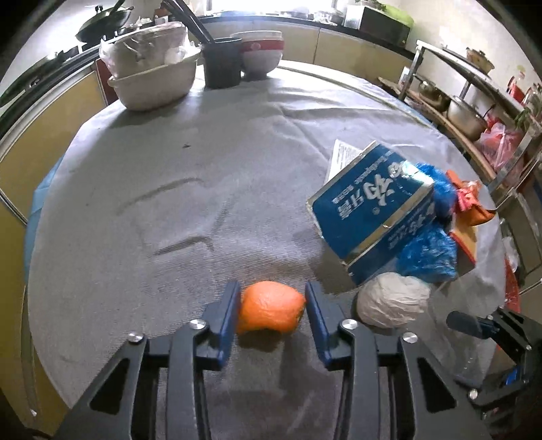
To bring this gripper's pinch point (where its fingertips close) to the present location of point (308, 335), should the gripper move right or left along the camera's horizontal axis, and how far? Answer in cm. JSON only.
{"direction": "right", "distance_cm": 2.7}

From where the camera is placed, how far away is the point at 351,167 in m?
0.137

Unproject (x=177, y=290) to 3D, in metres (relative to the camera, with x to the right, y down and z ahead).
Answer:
(-0.068, 0.043, 0.138)

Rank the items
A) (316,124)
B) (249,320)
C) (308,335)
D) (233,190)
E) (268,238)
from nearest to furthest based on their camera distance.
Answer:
(249,320), (308,335), (268,238), (233,190), (316,124)

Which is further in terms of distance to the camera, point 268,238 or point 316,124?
point 316,124

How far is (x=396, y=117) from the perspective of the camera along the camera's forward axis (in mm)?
340

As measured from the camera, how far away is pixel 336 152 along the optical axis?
8.18 inches

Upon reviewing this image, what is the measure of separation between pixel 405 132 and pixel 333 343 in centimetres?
41.0

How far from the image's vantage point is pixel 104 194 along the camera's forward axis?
0.575 feet

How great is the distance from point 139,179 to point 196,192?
7.6 centimetres

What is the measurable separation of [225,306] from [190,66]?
1.226ft

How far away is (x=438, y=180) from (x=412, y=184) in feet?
0.216

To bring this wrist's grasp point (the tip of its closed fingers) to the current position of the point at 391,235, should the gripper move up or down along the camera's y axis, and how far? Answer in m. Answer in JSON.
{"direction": "up", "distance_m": 0.033}

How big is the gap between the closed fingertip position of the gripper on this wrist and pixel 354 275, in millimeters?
58

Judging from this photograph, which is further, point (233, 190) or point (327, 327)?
point (233, 190)

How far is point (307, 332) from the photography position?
13.2cm

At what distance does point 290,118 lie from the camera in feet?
0.880

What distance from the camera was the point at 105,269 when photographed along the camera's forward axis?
0.447 feet

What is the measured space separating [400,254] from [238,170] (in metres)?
0.167

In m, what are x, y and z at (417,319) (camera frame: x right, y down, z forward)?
(0.130, 0.078, 0.139)

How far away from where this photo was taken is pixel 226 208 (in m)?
0.179

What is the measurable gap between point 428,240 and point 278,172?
0.154 metres

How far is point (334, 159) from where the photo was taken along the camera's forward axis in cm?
20.1

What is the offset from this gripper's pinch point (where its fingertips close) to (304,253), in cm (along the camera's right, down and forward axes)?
(2.7, -1.8, 3.3)

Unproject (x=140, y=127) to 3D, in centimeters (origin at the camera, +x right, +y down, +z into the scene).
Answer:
(-20.0, -16.0, 24.3)

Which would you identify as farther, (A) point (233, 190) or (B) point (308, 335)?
(A) point (233, 190)

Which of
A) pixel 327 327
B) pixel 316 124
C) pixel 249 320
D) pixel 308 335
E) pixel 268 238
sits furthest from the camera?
pixel 316 124
